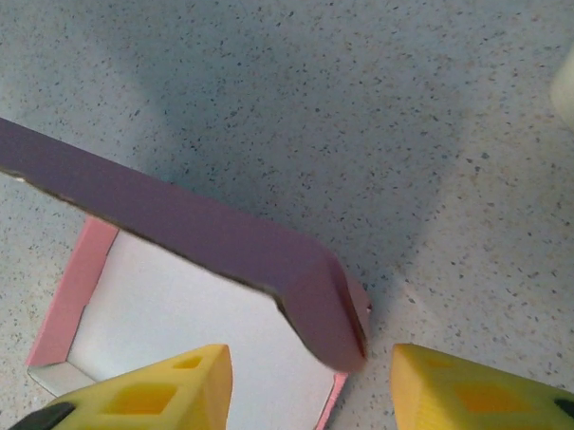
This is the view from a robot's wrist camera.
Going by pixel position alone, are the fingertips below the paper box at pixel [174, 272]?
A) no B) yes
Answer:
B) yes
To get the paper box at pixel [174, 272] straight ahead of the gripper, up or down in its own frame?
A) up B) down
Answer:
B) down
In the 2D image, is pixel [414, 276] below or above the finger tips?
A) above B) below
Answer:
A) above
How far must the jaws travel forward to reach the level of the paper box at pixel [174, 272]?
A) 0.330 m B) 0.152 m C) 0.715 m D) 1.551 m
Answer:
B) 0.152 m
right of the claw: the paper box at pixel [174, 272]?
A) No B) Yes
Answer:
A) No
